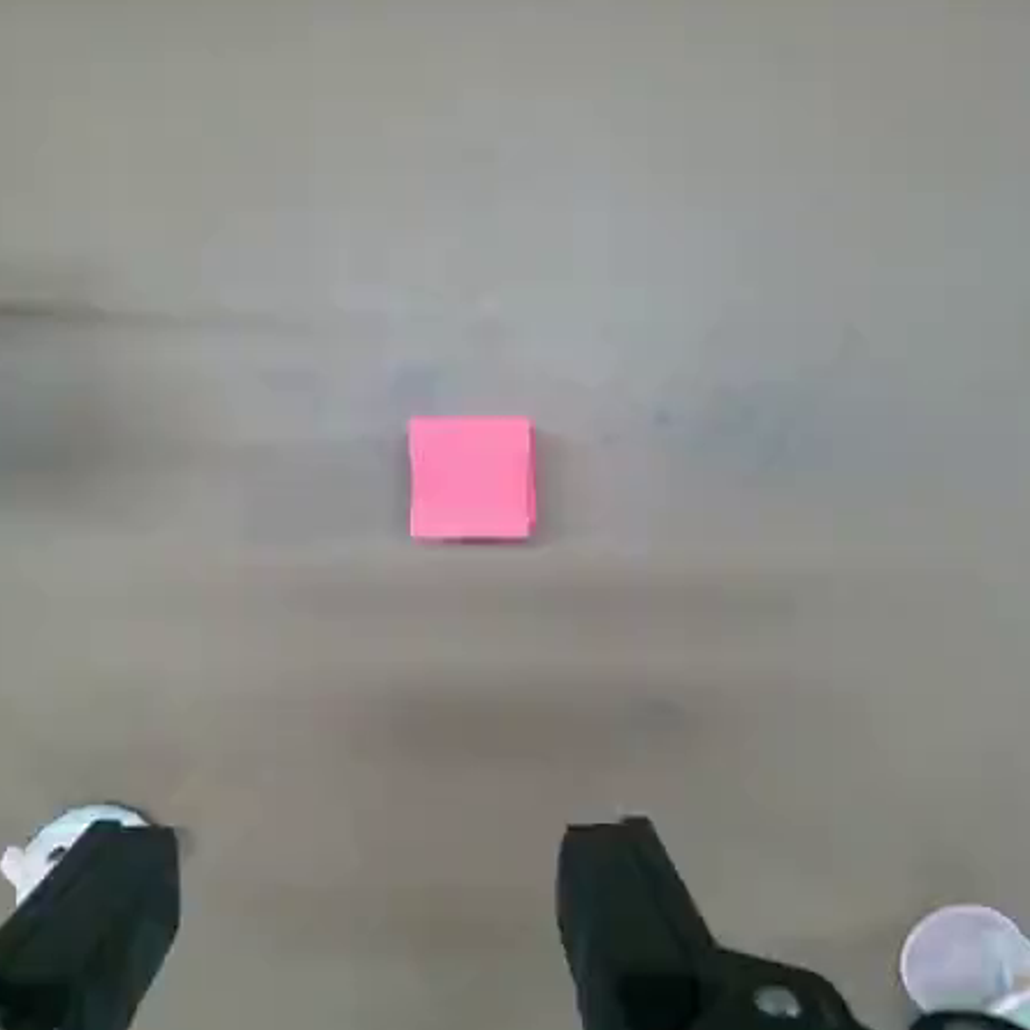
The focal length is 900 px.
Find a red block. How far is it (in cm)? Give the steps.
Position in the image: (474, 479)
Edge pixels: (409, 479), (534, 479)
Apparent size = 534 - 409 = 125 px
Actual size ≈ 6.3 cm
Distance = focal length * actual size / apparent size = 900 * 6.3 / 125 = 45.4 cm
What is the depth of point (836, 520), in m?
0.558
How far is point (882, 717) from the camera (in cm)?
57.3
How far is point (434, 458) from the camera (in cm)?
45.3
